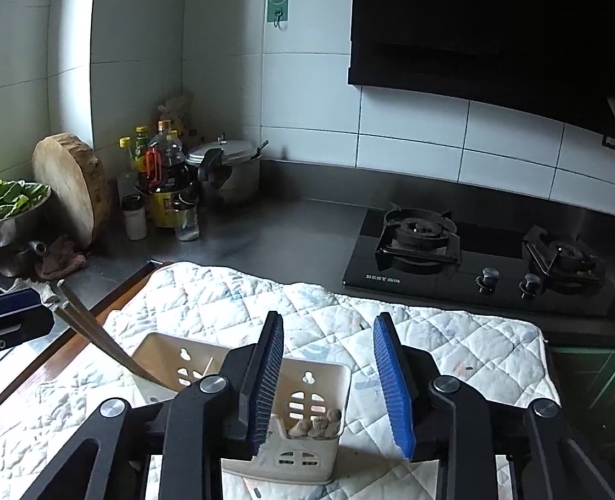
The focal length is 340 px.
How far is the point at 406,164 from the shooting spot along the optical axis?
0.999 meters

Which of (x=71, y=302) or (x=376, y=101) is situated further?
(x=376, y=101)

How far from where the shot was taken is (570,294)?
625 mm

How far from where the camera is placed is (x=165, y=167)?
798 mm

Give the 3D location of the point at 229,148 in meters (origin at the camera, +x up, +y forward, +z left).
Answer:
(0.294, 0.946, 0.232)

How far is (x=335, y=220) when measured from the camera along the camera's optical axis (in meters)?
0.969

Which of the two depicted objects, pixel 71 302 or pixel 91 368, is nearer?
pixel 71 302

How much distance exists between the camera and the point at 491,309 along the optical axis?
0.611 meters

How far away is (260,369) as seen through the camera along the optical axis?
8.7cm

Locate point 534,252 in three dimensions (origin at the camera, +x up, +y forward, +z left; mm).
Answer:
(-12, 779, -621)

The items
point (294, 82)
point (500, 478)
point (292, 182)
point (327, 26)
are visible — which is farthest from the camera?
point (292, 182)

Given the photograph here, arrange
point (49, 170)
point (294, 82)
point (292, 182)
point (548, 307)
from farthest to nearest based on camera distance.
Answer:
1. point (292, 182)
2. point (294, 82)
3. point (49, 170)
4. point (548, 307)

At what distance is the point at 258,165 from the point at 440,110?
22.83 inches

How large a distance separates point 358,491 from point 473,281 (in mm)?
550

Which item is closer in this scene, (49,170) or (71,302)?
(71,302)

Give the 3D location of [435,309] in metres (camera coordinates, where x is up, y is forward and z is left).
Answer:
(-0.108, 0.567, -0.226)

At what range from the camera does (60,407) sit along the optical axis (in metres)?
0.334

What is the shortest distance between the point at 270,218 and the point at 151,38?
71.7cm

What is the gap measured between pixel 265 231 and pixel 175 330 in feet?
1.417

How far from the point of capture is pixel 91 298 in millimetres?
593

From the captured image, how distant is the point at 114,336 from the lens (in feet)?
1.569

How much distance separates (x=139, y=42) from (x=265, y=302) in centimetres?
88.4

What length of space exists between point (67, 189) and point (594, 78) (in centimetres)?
144.5
